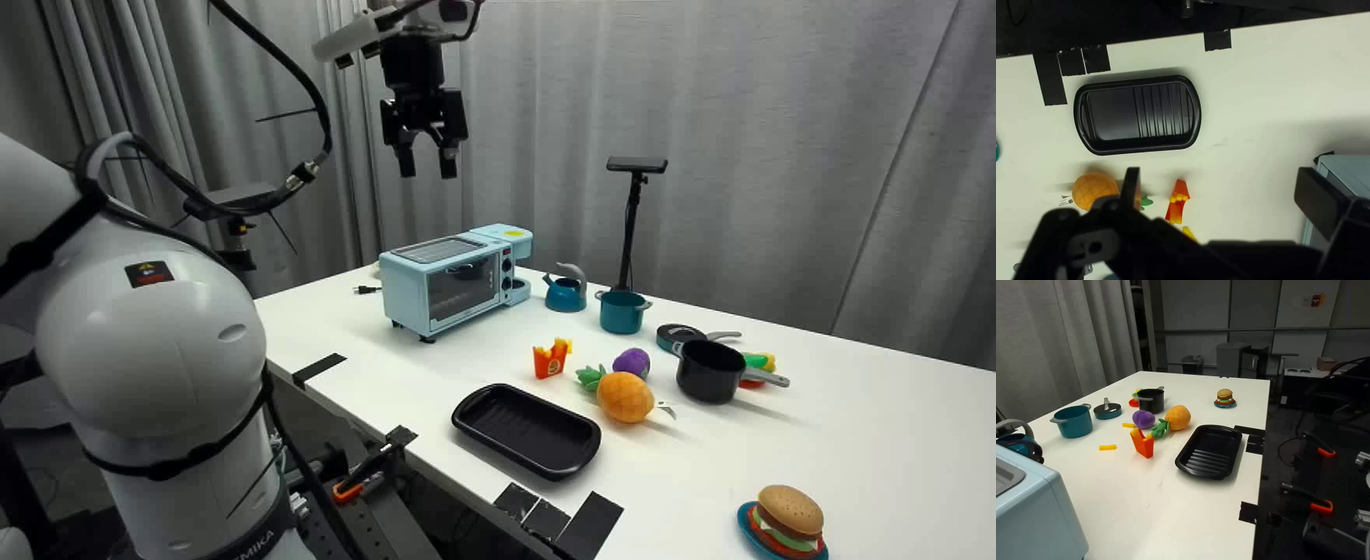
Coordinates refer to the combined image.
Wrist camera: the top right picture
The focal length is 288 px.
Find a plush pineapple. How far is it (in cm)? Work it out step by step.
Pixel: (1094, 189)
Endpoints: (1072, 199), (1112, 177)
Size in the image = sqrt((1112 - 1072)^2 + (199 - 177)^2) = 46 px
Real size ≈ 9.6 cm
Depth = focal length * real size / size in the image = 288 * 9.6 / 46 = 60.1 cm
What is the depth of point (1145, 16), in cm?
134.0
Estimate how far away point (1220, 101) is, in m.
0.583
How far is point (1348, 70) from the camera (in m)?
0.547
